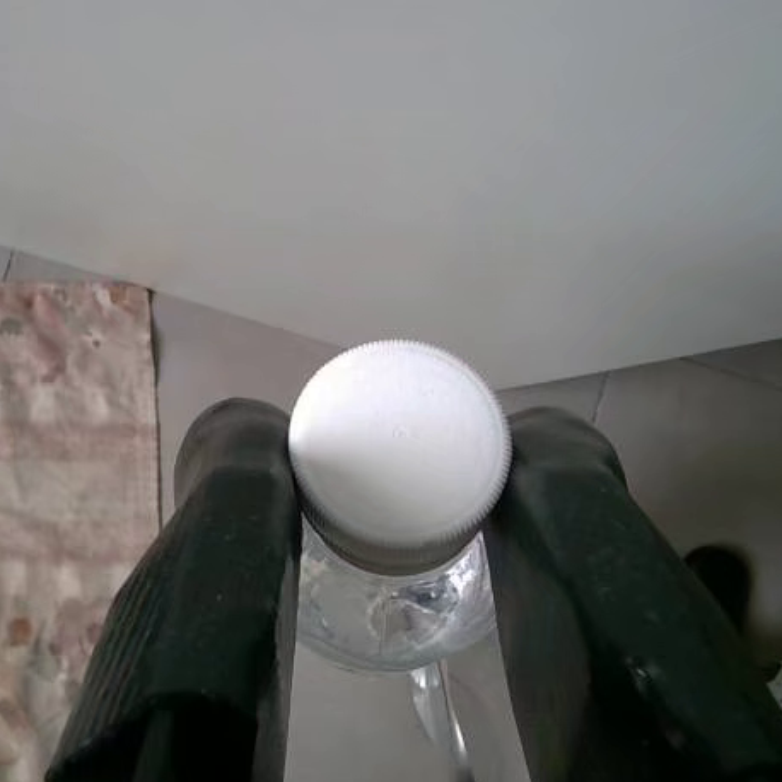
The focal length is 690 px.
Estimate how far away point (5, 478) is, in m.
0.66
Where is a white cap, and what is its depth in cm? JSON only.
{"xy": [400, 451], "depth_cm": 8.1}
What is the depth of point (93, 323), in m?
0.66
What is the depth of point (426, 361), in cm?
8.5
